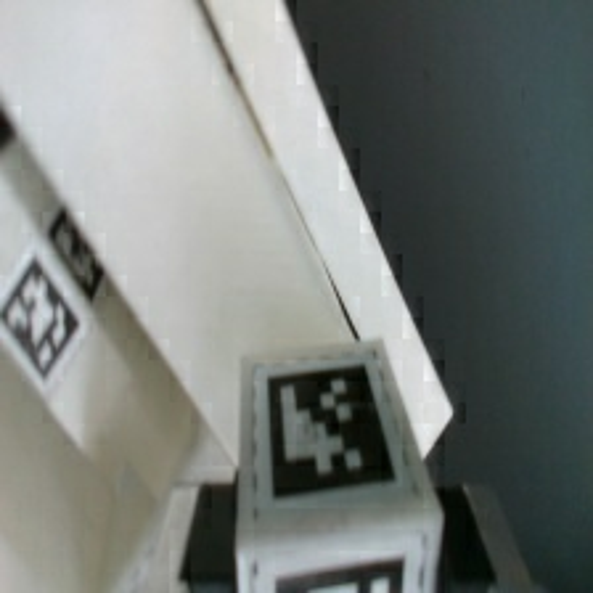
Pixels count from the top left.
Which is farther away in this picture, the point at (9,432) or the point at (109,401)?
point at (109,401)
is the camera less than 22 cm away from the point at (86,491)
Reply YES or NO.
YES
Tell me: the point at (467,117) or the point at (54,528), which is nearer the camera?
point at (54,528)
How far back from the lens is the point at (162,266), in cm? Digits only.
9.3
